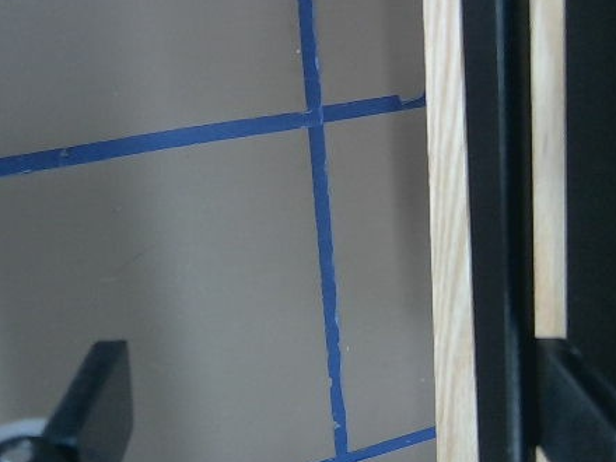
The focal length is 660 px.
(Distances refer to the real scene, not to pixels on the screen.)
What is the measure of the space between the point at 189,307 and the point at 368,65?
0.567 ft

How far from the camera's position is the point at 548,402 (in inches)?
5.32

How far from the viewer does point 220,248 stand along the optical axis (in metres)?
0.37

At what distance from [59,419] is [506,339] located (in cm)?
8.5

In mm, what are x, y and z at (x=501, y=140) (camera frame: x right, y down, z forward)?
(36, -17, 124)

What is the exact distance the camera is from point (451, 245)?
20.9 cm

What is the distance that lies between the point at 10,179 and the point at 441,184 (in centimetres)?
22.6

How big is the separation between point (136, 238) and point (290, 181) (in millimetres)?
92

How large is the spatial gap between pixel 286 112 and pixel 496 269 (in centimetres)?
24.6

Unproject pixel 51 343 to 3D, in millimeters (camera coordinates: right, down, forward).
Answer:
(-141, 62, 359)

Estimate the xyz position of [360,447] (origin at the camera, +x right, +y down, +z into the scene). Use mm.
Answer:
(35, 146, 454)

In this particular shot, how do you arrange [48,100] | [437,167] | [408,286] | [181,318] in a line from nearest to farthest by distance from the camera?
[437,167]
[48,100]
[181,318]
[408,286]

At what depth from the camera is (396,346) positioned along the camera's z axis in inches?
17.22

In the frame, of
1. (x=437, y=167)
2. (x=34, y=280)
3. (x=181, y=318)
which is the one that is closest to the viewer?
(x=437, y=167)

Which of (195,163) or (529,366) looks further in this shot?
(195,163)

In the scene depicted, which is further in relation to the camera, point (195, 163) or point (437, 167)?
point (195, 163)

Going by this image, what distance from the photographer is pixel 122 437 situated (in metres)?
0.14

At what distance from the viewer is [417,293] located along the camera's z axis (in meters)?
0.43

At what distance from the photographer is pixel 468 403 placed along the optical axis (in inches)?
8.81

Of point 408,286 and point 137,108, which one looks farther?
point 408,286

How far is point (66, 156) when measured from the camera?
33.0 centimetres

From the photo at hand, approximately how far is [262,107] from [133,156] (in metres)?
0.07

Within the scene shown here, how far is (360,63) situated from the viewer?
1.206ft
